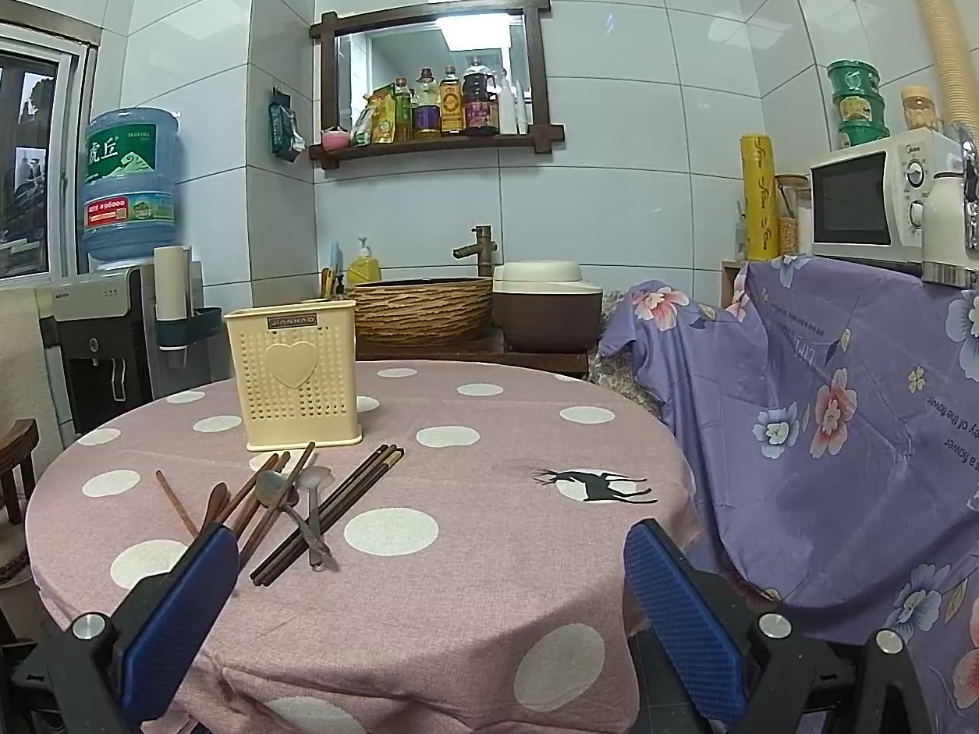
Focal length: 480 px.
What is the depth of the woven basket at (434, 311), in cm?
105.8
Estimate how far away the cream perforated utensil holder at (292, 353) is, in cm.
52.8
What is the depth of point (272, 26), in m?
1.044
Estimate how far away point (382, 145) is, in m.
1.272
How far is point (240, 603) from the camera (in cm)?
26.3
